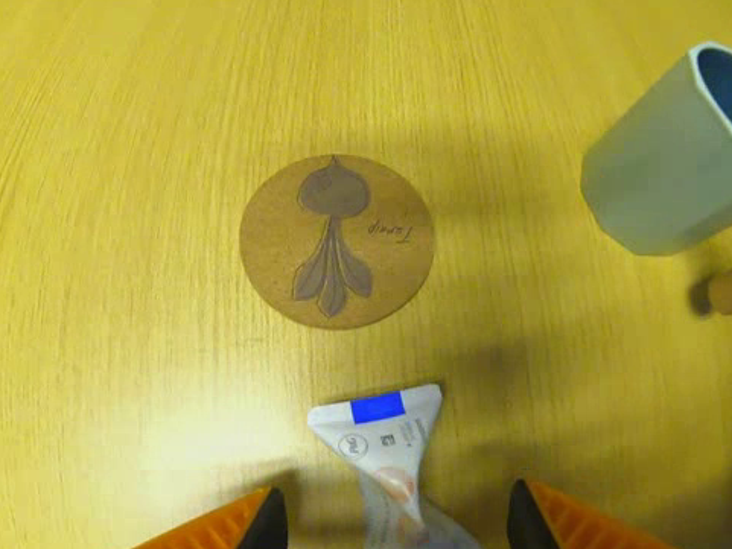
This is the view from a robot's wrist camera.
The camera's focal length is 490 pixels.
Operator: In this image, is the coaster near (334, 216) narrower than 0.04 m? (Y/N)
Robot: N
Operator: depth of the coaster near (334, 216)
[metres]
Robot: 0.211 m or so.
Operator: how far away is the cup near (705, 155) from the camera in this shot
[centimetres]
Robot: That's 14.7 cm.
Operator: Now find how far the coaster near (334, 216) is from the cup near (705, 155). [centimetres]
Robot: Just about 15.6 cm.
